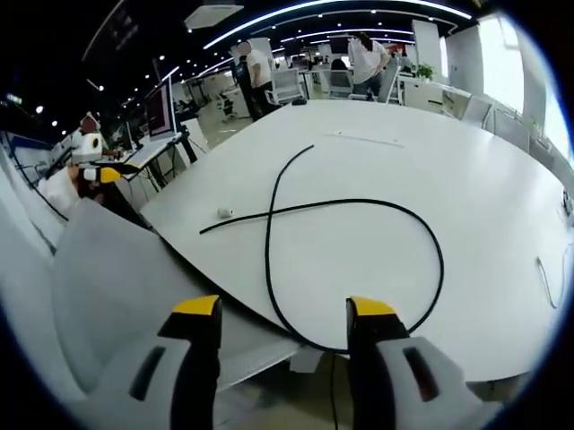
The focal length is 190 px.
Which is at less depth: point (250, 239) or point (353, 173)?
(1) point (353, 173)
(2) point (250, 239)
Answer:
2
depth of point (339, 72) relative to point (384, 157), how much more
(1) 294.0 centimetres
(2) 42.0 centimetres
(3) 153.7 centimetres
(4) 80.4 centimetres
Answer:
3
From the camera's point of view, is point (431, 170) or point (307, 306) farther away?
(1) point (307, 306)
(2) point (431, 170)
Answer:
2
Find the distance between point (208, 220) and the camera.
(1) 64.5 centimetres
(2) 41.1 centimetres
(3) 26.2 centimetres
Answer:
2
